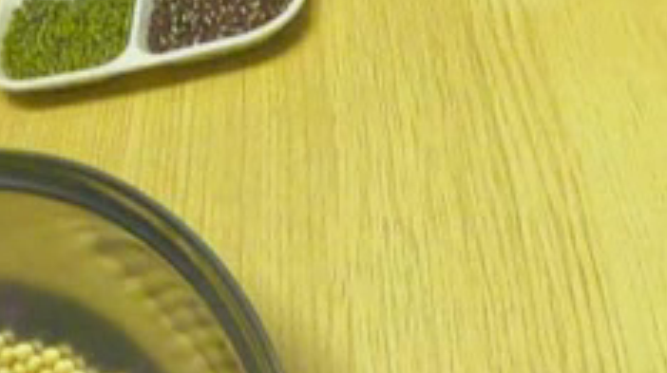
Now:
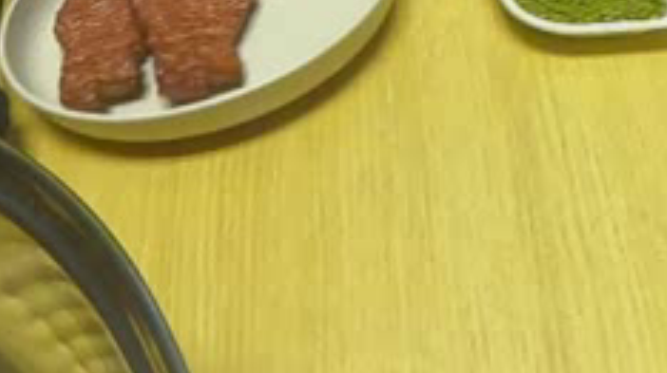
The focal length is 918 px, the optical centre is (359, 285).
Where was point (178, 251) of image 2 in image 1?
out of view
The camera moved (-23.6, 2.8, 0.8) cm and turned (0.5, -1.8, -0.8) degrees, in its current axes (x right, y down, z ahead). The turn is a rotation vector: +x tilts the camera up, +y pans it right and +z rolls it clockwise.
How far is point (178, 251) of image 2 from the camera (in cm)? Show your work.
In image 1: out of view, so can't triangulate
Depth by eye: about 37.8 cm
